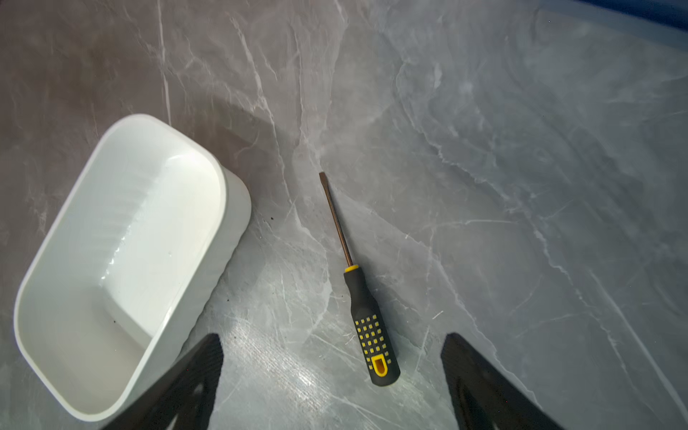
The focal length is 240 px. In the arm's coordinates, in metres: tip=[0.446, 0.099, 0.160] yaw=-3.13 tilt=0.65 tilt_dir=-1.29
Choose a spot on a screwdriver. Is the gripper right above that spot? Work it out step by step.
Screwdriver: at (371, 330)
Going straight down, the gripper lands at: (363, 291)
Gap right in the image ~ 0.007 m
Gap up in the image ~ -0.028 m
Image right, in the arm's axes = (cos(yaw), sin(yaw)) = (cos(-3.13), sin(-3.13)) = (-1.000, -0.012)
Image up, in the arm's axes = (-sin(yaw), cos(yaw)) = (0.012, -1.000)
Move = gap right * image right + gap up * image up = 0.007 * (-1.000, -0.012) + (-0.028) * (0.012, -1.000) = (-0.007, 0.028) m
New position = tip + move = (0.446, 0.099) + (-0.007, 0.028) = (0.439, 0.127) m
Distance to move = sqrt((-0.007)**2 + 0.028**2) = 0.029 m
Lined up (within 0.02 m)? 0.029 >= 0.02, so no
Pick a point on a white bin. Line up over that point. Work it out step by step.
White bin: at (127, 267)
Going straight down, the gripper lands at: (363, 291)
Gap right in the image ~ -0.288 m
Gap up in the image ~ 0.016 m
Image right, in the arm's axes = (cos(yaw), sin(yaw)) = (cos(-3.13), sin(-3.13)) = (-1.000, -0.012)
Image up, in the arm's axes = (-sin(yaw), cos(yaw)) = (0.012, -1.000)
Move = gap right * image right + gap up * image up = -0.288 * (-1.000, -0.012) + 0.016 * (0.012, -1.000) = (0.288, -0.013) m
New position = tip + move = (0.446, 0.099) + (0.288, -0.013) = (0.734, 0.086) m
Distance to move = sqrt(0.288**2 + (-0.013)**2) = 0.288 m
Already lined up (within 0.02 m)? 0.288 >= 0.02, so no
